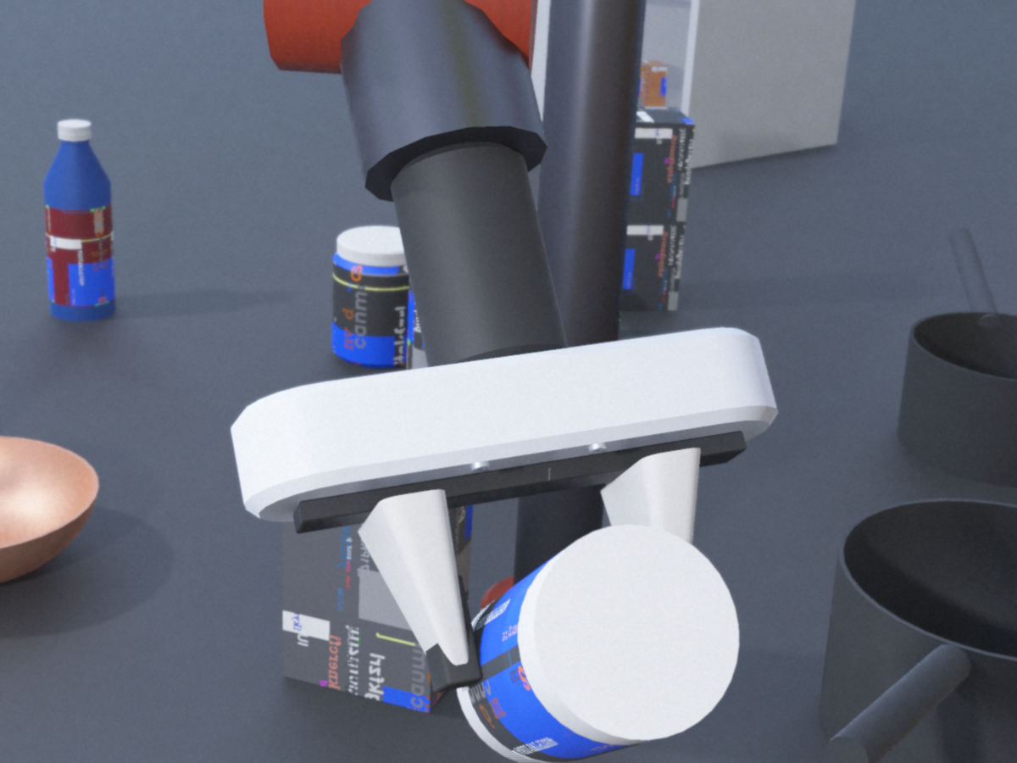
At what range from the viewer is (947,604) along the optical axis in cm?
108.0

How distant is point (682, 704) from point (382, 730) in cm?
62.3

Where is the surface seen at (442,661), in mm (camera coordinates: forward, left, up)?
(428, 17, -74)

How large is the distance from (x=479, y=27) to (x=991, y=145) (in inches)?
85.39

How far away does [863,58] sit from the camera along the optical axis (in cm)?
309.8

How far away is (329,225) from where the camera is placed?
1.918 metres

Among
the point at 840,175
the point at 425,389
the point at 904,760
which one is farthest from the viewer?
the point at 840,175

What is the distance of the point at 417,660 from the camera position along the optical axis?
987mm

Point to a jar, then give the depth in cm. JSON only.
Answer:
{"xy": [370, 297], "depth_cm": 148.2}

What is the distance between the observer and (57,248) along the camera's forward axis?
1.560 meters

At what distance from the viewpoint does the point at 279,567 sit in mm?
1156

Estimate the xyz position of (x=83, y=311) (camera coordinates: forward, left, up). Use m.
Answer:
(1.581, 0.415, 0.068)

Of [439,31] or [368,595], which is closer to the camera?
[439,31]

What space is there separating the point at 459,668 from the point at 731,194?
1.773 meters

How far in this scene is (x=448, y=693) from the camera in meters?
1.020

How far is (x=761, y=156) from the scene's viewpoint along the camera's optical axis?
2.334 metres

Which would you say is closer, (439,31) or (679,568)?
(679,568)

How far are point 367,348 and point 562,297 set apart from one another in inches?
22.31
